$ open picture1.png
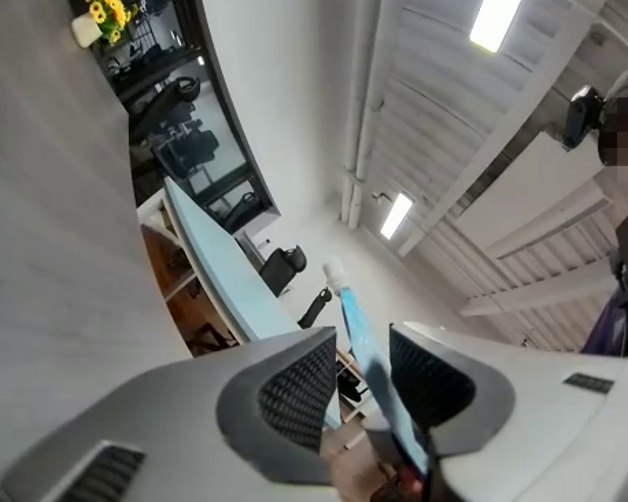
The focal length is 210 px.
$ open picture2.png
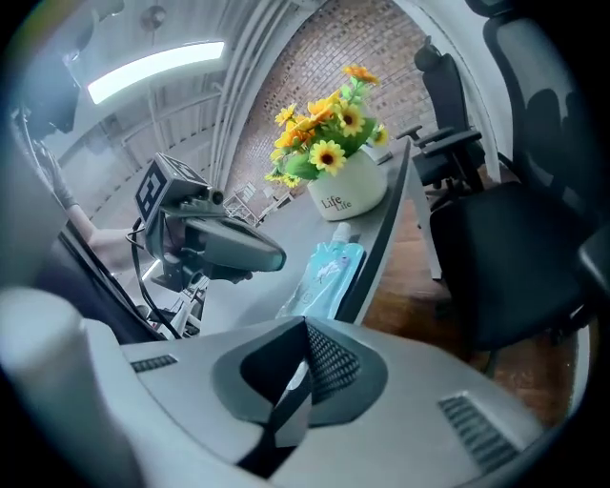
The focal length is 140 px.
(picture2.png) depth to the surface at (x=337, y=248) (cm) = 16
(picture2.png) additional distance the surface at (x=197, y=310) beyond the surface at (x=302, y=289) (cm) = 137
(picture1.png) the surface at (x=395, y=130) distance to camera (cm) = 212
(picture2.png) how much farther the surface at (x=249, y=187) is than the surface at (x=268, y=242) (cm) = 354
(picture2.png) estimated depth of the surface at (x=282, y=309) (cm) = 15
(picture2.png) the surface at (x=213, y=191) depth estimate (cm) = 16
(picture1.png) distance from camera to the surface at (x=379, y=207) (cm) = 367
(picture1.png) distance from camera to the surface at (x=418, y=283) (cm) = 353
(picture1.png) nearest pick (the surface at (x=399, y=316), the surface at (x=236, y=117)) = surface at (x=236, y=117)
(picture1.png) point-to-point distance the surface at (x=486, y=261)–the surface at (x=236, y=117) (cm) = 350
